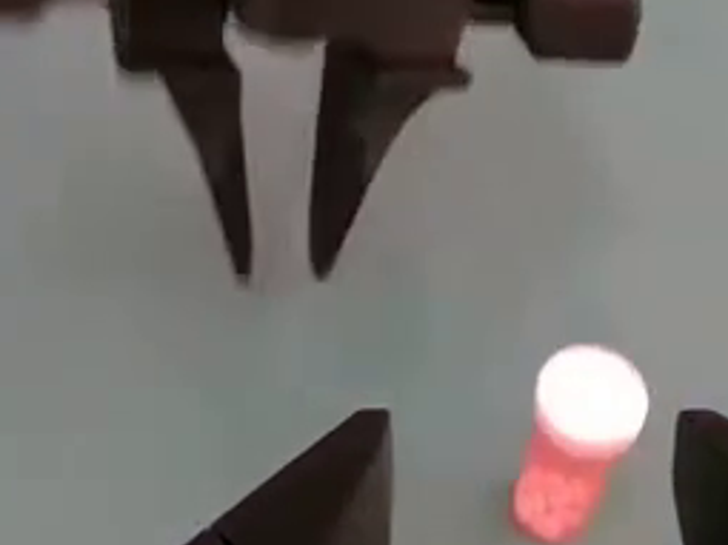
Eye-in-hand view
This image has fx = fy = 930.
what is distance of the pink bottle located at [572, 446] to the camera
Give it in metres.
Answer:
0.201
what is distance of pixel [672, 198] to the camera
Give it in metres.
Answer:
0.334
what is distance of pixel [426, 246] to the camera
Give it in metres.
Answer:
0.318
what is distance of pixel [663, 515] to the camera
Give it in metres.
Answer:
0.255
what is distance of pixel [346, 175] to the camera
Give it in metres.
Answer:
0.256
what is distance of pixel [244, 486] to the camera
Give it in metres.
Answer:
0.261
